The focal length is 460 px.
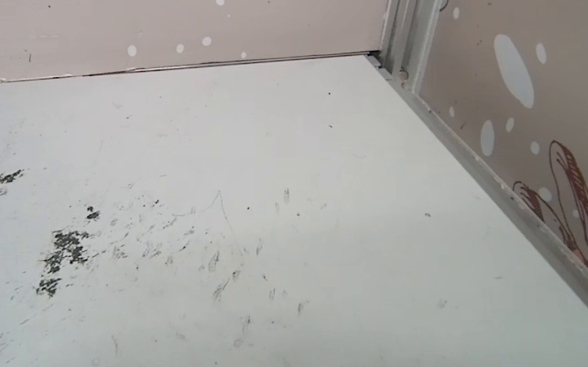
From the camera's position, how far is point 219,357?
223 millimetres

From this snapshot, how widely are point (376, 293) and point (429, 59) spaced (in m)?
0.312

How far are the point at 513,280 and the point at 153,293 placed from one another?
202mm

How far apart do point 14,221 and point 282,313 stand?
0.177 m

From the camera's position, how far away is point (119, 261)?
258 millimetres

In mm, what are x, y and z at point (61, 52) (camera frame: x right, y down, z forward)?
(-236, -125, 432)

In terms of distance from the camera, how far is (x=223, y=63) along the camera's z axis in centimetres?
48.8

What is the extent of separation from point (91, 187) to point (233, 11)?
0.810 feet

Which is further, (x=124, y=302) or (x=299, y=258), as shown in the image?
(x=299, y=258)

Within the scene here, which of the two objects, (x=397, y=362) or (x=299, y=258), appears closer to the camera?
(x=397, y=362)

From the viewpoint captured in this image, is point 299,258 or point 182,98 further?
point 182,98

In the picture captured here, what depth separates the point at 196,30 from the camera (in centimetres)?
46.2

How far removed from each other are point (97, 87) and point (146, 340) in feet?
0.849

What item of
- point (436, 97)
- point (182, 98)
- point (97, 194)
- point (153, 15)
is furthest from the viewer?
point (436, 97)

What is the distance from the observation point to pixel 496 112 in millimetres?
417

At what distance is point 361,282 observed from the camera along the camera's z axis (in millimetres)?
268

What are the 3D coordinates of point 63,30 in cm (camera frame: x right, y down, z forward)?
(-23.0, -14.3, 42.2)

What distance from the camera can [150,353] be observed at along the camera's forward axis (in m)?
0.220

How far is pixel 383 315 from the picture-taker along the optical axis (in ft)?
0.832

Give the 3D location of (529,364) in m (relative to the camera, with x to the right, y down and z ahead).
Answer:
(0.111, 0.082, 0.243)

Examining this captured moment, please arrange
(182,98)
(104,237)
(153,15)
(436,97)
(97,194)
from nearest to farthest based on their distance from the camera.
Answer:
(104,237)
(97,194)
(182,98)
(153,15)
(436,97)

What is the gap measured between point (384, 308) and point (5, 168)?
272mm

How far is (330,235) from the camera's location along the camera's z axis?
0.959 feet
